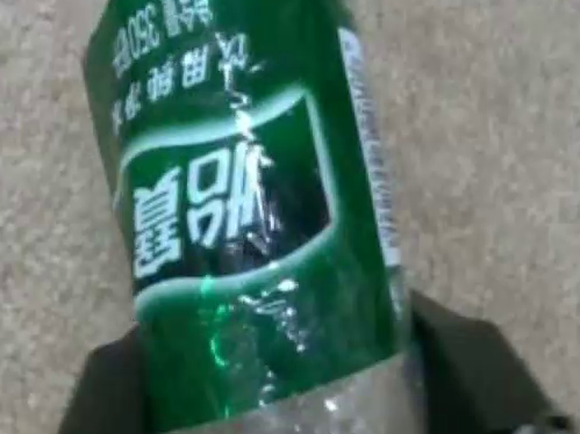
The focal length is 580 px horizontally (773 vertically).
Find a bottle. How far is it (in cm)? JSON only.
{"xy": [319, 404], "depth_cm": 9.1}
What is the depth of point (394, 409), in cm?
9.6
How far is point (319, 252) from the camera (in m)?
0.091
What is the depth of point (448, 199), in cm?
15.6
